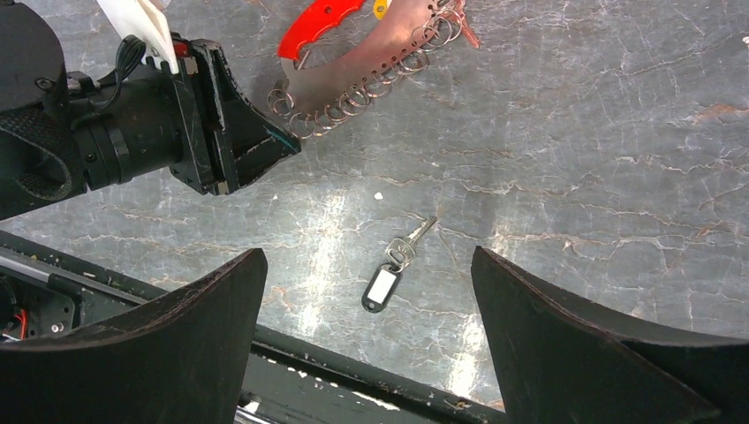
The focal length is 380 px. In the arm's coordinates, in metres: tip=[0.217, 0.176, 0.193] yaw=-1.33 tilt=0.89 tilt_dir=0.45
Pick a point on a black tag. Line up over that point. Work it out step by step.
Black tag: pixel (381, 291)
Going straight down, the gripper lands at: (421, 228)
Error right in the image ~ -0.035 m
Error up in the image ~ -0.055 m
Image right, in the arm's axes = (cos(yaw), sin(yaw)) = (cos(-1.33), sin(-1.33)) = (0.238, -0.971)
Image up, in the arm's axes = (-sin(yaw), cos(yaw)) = (0.971, 0.238)
Move = error right * image right + error up * image up = -0.035 * (0.238, -0.971) + (-0.055) * (0.971, 0.238) = (-0.062, 0.021) m
New position = tip + move = (0.217, 0.176) + (-0.062, 0.021) = (0.155, 0.197) m
Length of the move = sqrt((-0.062)**2 + 0.021**2) = 0.065 m
Already lined up (within 0.02 m)? 0.065 >= 0.02, so no
